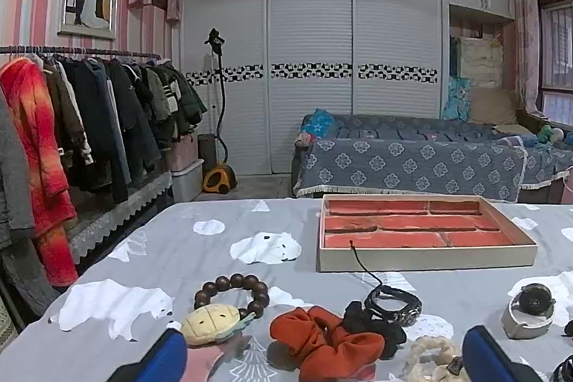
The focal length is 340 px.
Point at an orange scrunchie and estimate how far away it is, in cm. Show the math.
Location: (326, 353)
Edge pixels: (270, 324), (362, 367)
Apparent size = sqrt((362 - 270)^2 + (367 - 324)^2) = 102 px
True size: about 8.9 cm
Distance from the camera = focal length * true size / apparent size = 340 * 8.9 / 102 = 29.7 cm
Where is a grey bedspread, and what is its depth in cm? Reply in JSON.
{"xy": [365, 153], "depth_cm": 172.3}
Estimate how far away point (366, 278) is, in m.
0.442
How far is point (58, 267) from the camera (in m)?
1.085
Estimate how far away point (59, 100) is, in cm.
103.9
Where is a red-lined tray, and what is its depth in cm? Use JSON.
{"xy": [396, 232], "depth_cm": 57.3}
